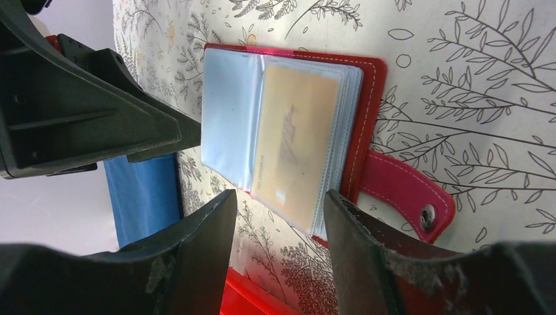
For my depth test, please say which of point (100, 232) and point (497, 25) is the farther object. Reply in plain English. Point (100, 232) is the more distant one.
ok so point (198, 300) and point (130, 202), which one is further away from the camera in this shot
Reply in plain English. Point (130, 202) sits farther back.
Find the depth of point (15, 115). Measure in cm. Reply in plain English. Roughly 14.5 centimeters from the viewpoint.
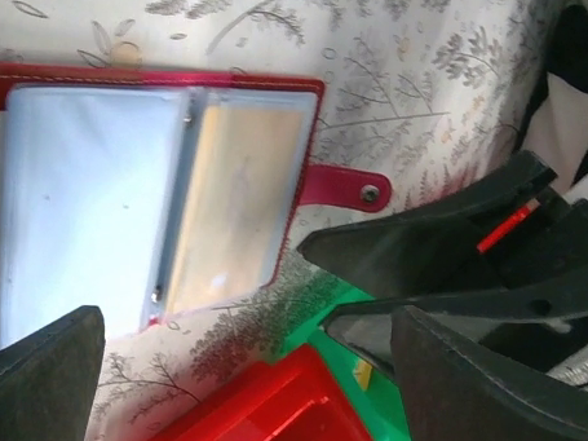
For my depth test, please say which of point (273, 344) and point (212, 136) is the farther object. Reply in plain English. Point (273, 344) is the more distant one.
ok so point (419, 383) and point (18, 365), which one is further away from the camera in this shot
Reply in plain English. Point (419, 383) sits farther back.
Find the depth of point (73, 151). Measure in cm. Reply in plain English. Roughly 15.5 centimeters from the viewpoint.
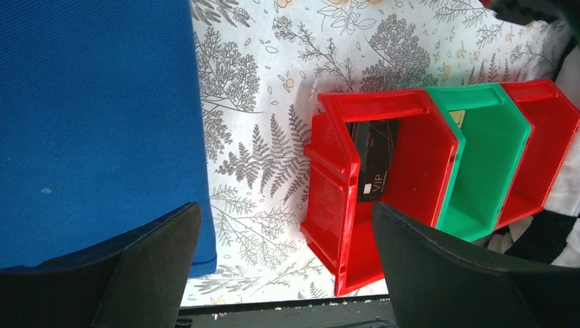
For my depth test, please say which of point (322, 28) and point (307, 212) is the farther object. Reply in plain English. Point (307, 212) is the more distant one.
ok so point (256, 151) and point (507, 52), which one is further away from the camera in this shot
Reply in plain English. Point (507, 52) sits farther back.
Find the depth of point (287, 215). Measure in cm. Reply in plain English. Roughly 31.2 centimeters from the viewpoint.
